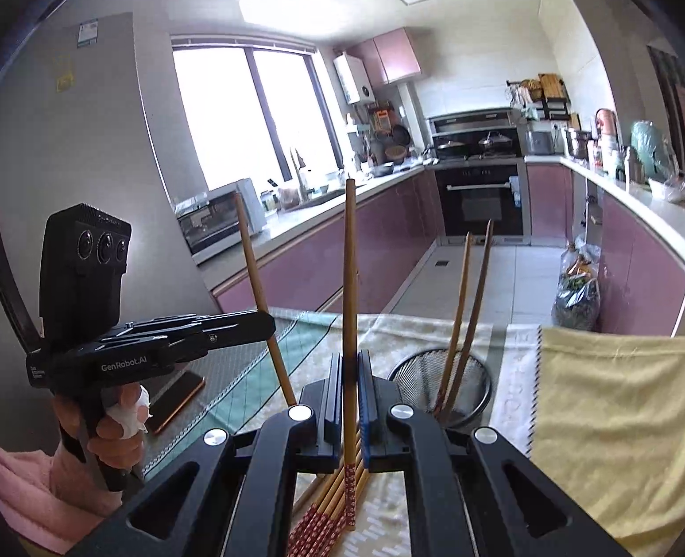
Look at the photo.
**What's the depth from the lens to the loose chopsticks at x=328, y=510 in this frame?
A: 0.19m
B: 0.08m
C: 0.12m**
A

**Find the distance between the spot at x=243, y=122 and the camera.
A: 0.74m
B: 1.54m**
B

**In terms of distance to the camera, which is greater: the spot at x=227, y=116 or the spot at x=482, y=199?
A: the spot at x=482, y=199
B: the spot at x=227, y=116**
A

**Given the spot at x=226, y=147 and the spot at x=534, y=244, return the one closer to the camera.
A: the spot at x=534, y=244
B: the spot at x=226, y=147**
B

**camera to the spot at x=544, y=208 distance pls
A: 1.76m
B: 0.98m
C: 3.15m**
A

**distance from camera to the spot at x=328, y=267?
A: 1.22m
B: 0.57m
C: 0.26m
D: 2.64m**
A

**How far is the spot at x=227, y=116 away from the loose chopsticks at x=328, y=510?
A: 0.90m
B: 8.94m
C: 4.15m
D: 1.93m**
D

